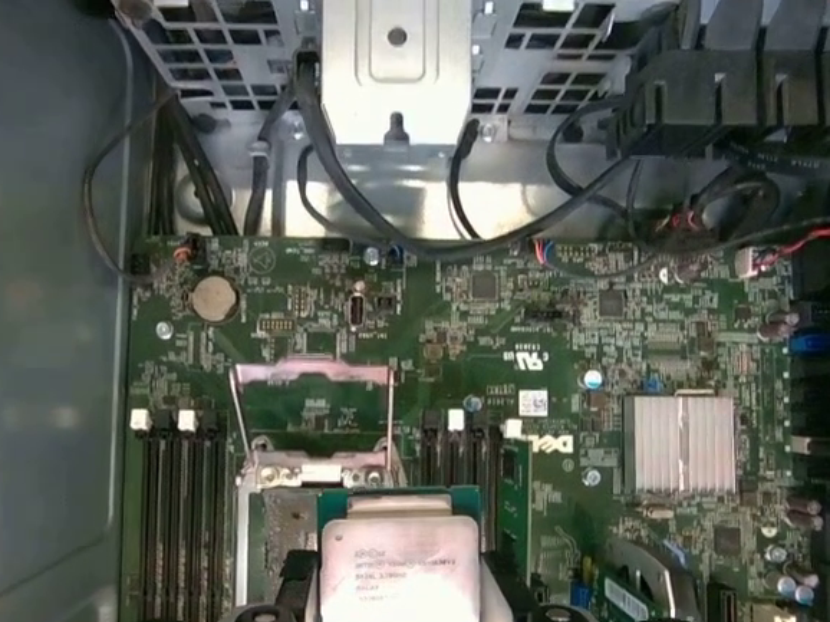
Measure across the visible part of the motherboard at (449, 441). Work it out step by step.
Real size: about 29.4 cm
Edges: (128, 416), (792, 469)
Apparent size = sqrt((792 - 128)^2 + (469 - 416)^2) = 666 px
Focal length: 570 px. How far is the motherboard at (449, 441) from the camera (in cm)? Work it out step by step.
Distance = focal length * real size / apparent size = 570 * 29.4 / 666 = 25.2 cm
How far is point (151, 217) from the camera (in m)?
0.277
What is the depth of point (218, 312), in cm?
25.5
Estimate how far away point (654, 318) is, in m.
0.259
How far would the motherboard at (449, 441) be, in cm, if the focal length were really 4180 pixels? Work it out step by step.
Distance = focal length * real size / apparent size = 4180 * 29.4 / 666 = 184.5 cm
